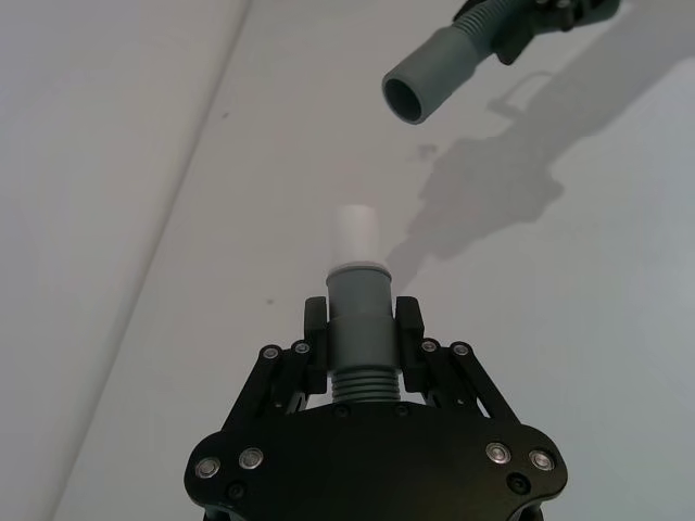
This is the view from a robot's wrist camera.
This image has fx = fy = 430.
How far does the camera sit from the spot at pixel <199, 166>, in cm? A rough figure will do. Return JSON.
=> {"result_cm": 53}
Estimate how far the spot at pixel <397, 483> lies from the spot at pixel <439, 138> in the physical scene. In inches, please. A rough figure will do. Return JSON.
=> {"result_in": 15}
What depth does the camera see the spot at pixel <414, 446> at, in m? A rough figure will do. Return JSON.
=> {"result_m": 0.11}
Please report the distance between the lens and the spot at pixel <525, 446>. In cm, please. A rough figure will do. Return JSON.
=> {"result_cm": 11}
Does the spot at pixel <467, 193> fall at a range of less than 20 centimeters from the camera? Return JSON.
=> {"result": false}
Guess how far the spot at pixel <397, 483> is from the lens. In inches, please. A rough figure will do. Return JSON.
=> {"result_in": 4}
